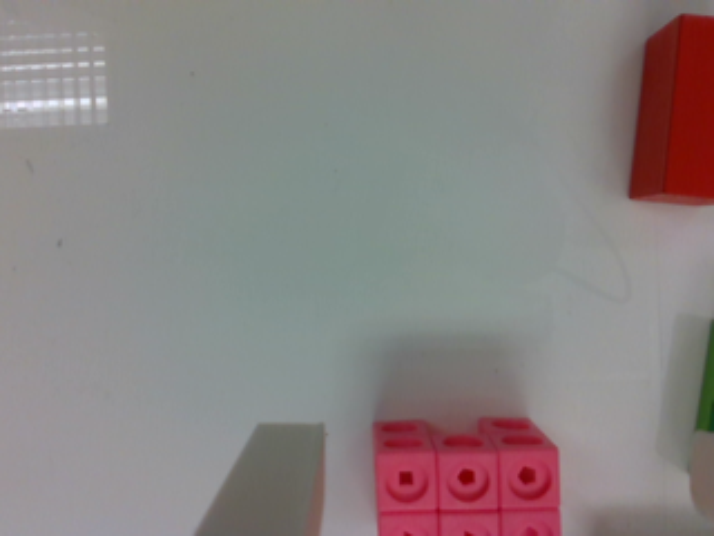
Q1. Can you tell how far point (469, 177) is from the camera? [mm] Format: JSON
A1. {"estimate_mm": 246}

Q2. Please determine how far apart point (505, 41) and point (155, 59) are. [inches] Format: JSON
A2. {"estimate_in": 5}

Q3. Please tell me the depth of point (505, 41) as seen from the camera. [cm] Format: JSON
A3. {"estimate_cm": 24}

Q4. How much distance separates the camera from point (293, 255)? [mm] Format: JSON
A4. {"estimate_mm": 247}

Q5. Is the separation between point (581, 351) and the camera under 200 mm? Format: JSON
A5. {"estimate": false}

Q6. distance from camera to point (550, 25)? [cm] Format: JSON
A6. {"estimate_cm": 24}

